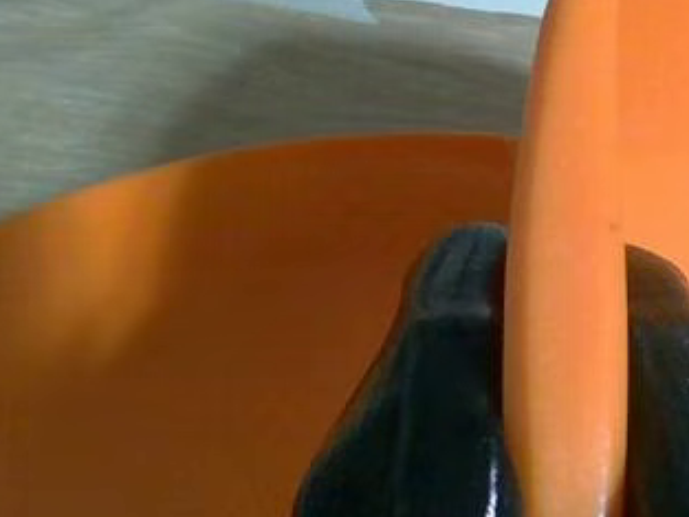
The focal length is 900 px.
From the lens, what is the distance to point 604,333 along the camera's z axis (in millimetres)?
64

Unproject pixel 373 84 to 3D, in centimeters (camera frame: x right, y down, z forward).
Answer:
(1.0, -6.0, 30.3)

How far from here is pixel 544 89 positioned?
73 mm

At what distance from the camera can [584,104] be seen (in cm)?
7.1

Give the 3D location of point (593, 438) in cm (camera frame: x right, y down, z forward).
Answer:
(1.7, 1.3, 6.2)

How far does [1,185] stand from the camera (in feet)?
0.842

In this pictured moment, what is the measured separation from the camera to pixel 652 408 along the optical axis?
6.2 centimetres

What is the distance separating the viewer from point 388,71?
30.9 centimetres

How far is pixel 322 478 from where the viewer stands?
64mm

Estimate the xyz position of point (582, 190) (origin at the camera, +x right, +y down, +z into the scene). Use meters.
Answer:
(0.019, -0.005, 0.068)

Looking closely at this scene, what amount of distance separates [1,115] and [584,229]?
0.249 metres

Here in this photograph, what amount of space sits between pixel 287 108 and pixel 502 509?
0.243 m

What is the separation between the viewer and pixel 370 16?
1.100 ft

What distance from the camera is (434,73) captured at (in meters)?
0.310

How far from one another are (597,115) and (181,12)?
0.922ft
